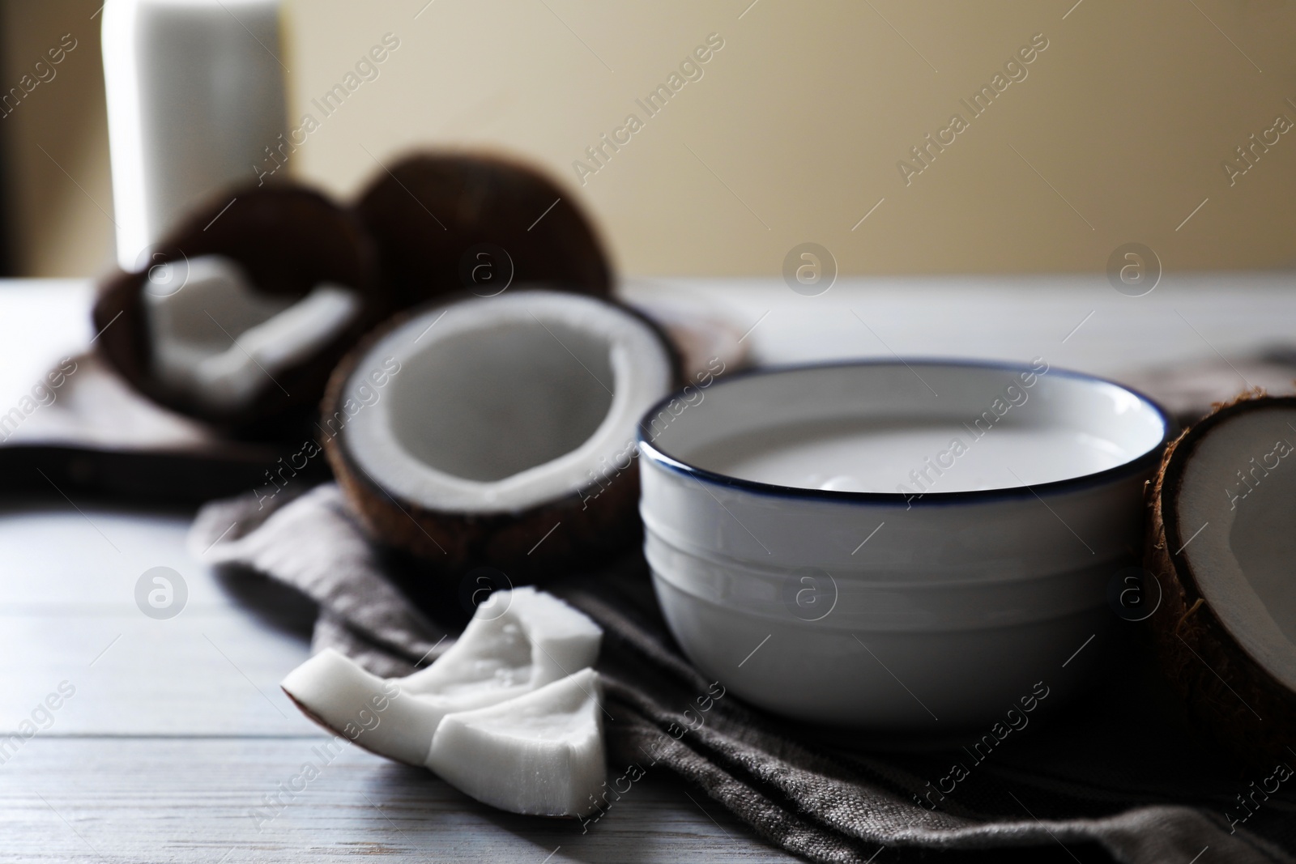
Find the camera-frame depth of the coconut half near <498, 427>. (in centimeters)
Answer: 57.1
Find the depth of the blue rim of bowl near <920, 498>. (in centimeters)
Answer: 39.3
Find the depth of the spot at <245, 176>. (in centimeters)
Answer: 69.2
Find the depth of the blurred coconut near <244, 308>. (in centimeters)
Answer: 67.5
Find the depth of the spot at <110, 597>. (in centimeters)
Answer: 53.2
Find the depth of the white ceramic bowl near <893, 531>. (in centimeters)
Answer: 39.7
